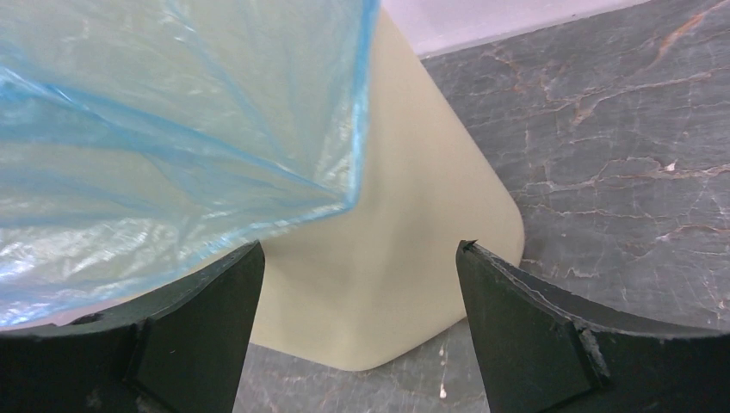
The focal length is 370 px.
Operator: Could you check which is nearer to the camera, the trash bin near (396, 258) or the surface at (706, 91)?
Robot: The trash bin near (396, 258)
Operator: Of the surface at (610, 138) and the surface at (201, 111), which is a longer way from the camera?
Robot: The surface at (610, 138)
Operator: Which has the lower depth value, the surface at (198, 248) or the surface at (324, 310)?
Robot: The surface at (198, 248)
